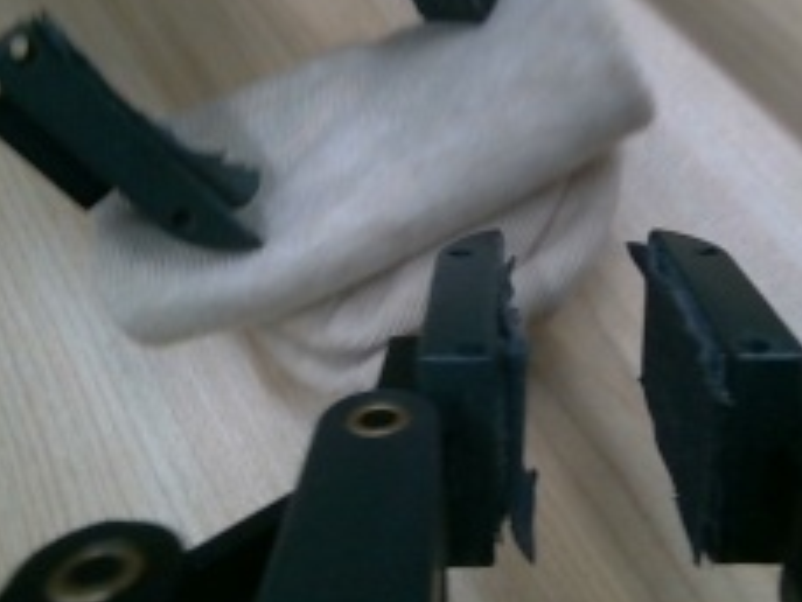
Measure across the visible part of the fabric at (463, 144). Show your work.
True size ~ 7.9 cm
Edges: (179, 338), (619, 39)
Size in pixels = sqrt((619 - 179)**2 + (338 - 39)**2) = 532 px
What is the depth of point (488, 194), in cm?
10.0
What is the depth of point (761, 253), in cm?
13.6
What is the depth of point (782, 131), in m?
0.145
